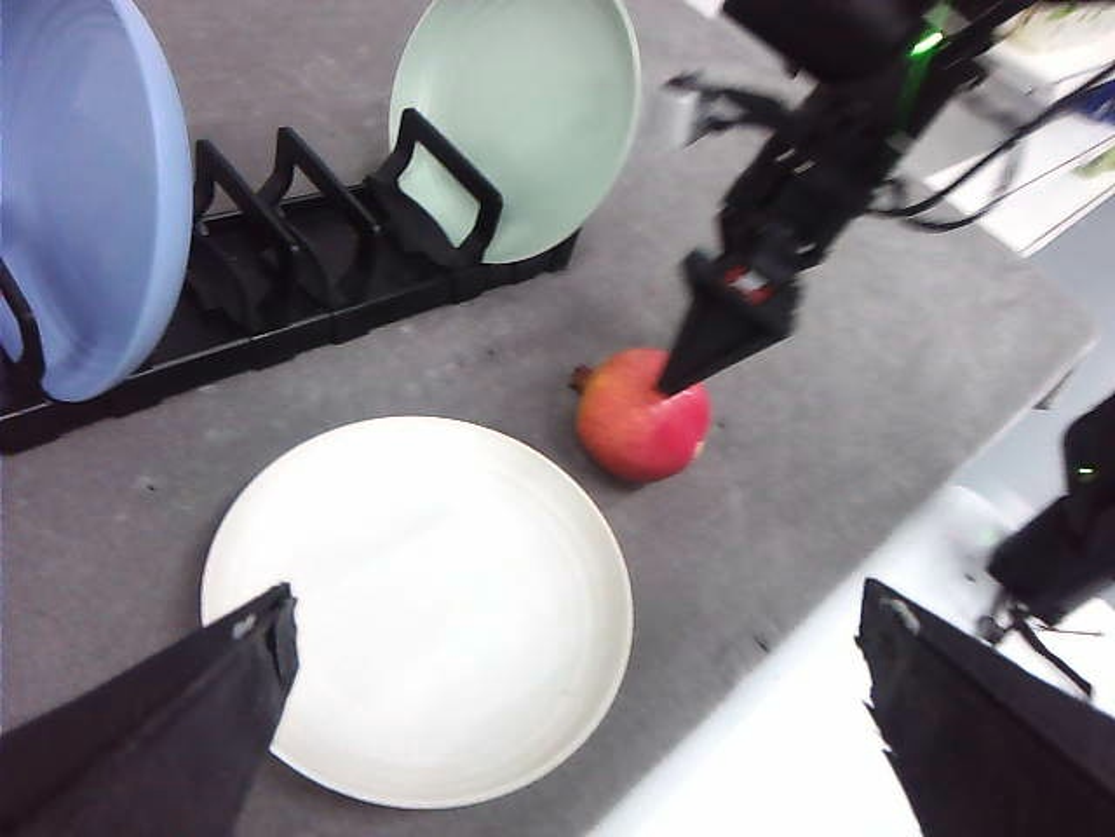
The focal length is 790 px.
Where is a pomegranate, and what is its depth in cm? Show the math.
Pixel: (645, 435)
Opposite edges: (576, 420), (710, 410)
Apparent size = √((710 − 576)² + (420 − 410)²) = 134 px
Real size ≈ 8.1 cm
Distance = focal length × real size / apparent size = 790 × 8.1 / 134 = 47.8 cm
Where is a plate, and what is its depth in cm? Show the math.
Pixel: (455, 571)
Opposite edges: (333, 433), (517, 787)
Apparent size = √((517 − 333)² + (787 − 433)²) = 399 px
Real size ≈ 20.2 cm
Distance = focal length × real size / apparent size = 790 × 20.2 / 399 = 40.0 cm
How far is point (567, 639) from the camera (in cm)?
41.3
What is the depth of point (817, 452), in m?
0.57
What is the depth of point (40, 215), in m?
0.42
